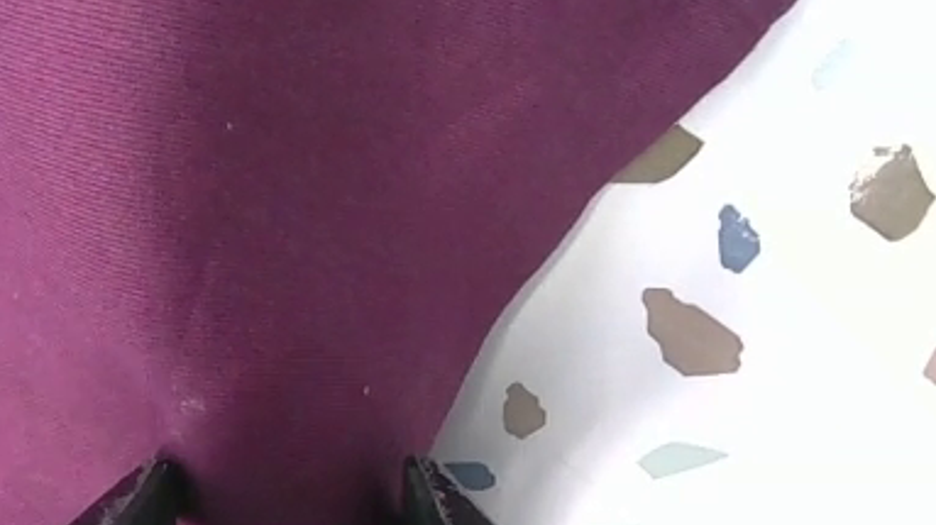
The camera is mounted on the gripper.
the maroon cloth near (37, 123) L/R of the fingertips: Left
